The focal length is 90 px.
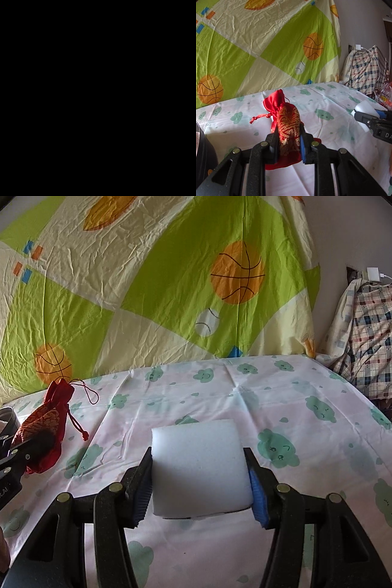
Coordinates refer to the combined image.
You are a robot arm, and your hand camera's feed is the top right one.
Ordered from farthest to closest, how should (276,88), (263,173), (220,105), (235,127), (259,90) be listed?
(276,88) > (259,90) > (220,105) > (235,127) > (263,173)

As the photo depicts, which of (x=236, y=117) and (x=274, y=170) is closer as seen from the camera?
(x=274, y=170)

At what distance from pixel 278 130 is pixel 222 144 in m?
0.183

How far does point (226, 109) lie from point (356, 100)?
0.558 m

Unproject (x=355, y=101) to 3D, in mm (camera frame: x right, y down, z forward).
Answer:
(274, 13, 341)

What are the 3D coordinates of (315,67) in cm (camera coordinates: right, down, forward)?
(12.3, -17.3, 49.8)

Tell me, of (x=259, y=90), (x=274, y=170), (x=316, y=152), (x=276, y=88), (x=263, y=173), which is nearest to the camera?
(x=263, y=173)

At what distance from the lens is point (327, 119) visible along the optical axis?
0.248 m

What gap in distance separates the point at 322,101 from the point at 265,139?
24.8 centimetres

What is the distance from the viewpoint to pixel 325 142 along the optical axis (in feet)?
0.585

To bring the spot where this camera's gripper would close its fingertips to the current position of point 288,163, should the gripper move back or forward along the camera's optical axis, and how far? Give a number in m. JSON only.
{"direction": "back", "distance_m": 0.046}

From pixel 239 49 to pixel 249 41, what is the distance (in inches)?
1.89

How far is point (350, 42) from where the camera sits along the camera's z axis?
563 millimetres

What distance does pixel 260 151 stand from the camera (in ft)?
0.201

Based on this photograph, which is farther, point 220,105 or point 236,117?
point 220,105

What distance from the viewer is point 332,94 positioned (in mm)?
400

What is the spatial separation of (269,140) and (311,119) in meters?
0.187

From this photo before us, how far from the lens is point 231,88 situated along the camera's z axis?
0.340 meters

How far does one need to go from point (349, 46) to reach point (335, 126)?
0.708 meters

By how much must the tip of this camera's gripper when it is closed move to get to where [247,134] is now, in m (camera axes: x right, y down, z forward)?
(-0.109, 0.047, 0.069)

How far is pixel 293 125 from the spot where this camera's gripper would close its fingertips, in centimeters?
3.3

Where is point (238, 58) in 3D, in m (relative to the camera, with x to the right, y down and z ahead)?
(-0.217, -0.160, 0.295)

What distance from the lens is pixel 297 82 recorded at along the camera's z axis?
0.491 meters

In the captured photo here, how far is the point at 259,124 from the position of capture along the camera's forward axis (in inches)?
9.13

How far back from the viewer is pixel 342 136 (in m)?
0.189

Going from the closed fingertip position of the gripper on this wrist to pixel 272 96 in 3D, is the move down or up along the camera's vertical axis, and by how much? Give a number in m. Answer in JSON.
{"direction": "up", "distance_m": 0.045}

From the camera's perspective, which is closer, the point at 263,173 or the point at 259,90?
the point at 263,173
